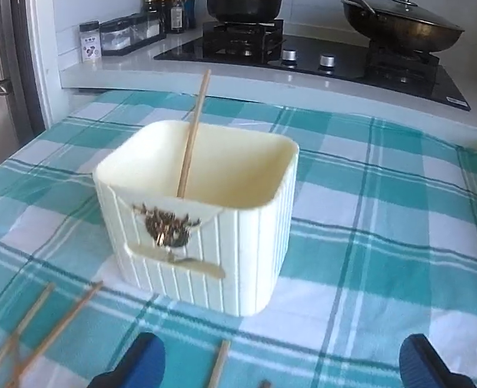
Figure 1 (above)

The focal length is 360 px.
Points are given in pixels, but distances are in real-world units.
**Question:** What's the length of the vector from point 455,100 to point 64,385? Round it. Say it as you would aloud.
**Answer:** Eighty-four centimetres

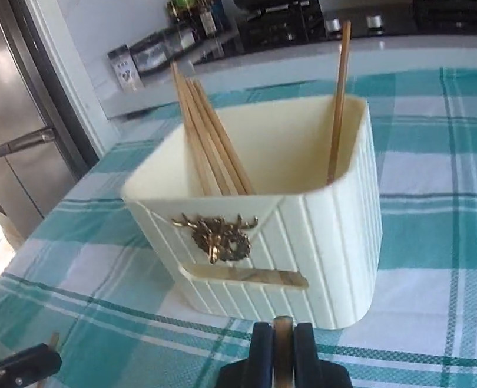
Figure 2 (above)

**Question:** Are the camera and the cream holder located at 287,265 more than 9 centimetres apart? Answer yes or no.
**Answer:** Yes

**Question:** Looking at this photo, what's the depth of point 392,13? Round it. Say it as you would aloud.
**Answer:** Seventy-seven centimetres

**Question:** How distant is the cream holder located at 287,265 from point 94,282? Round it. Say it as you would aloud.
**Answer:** Twenty-seven centimetres

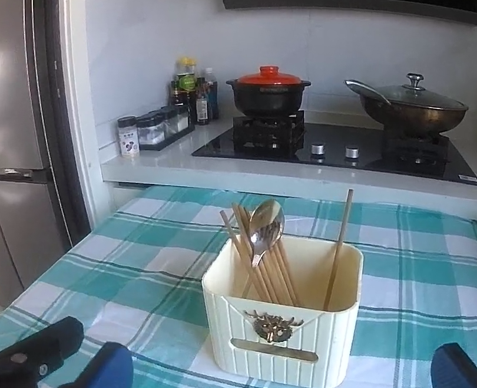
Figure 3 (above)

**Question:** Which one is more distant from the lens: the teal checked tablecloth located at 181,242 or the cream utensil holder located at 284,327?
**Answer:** The teal checked tablecloth

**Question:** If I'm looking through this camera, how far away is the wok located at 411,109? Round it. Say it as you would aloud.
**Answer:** Eighty-one centimetres

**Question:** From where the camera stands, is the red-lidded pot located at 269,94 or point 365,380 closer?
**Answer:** Point 365,380

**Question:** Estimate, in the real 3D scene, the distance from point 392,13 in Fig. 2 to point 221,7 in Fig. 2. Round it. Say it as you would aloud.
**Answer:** Sixty centimetres

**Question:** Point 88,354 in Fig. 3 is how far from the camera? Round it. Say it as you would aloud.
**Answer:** Forty-three centimetres

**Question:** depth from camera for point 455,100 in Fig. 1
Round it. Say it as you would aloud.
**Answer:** Sixty-eight centimetres

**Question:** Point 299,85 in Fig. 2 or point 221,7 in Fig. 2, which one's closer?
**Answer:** Point 299,85 in Fig. 2

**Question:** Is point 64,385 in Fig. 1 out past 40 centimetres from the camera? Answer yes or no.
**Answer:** No

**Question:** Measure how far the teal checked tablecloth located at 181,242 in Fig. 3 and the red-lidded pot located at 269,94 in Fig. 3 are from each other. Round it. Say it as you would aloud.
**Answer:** Fifty-two centimetres

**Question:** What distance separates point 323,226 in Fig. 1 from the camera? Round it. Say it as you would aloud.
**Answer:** Forty-two centimetres

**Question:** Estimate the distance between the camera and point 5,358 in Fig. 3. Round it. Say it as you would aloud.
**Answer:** Eleven centimetres

